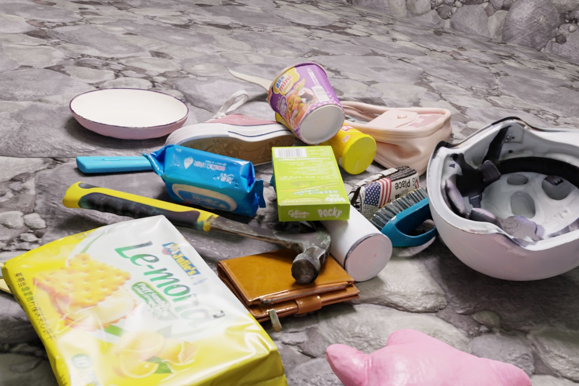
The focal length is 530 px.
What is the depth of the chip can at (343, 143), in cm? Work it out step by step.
Edge pixels: (276, 113), (359, 173)
Physical size across the view ≈ 18.4 cm
Apparent size = √((359 − 276)² + (173 − 113)²) = 102 px
Distance from the camera = focal length × physical size / apparent size = 530 × 18.4 / 102 = 95.6 cm
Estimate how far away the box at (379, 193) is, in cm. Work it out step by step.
Edge pixels: (356, 209), (415, 169)
Physical size across the view ≈ 10.5 cm
Apparent size = √((415 − 356)² + (209 − 169)²) = 71 px
Distance from the camera = focal length × physical size / apparent size = 530 × 10.5 / 71 = 78.4 cm
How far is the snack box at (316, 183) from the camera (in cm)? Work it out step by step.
Edge pixels: (274, 186), (344, 186)
Physical size across the view ≈ 9.0 cm
Apparent size = 344 − 274 = 70 px
Distance from the camera = focal length × physical size / apparent size = 530 × 9.0 / 70 = 68.1 cm
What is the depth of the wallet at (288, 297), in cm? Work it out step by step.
Edge pixels: (230, 289), (359, 290)
Physical size across the view ≈ 14.3 cm
Apparent size = √((359 − 230)² + (290 − 289)²) = 129 px
Distance from the camera = focal length × physical size / apparent size = 530 × 14.3 / 129 = 58.8 cm
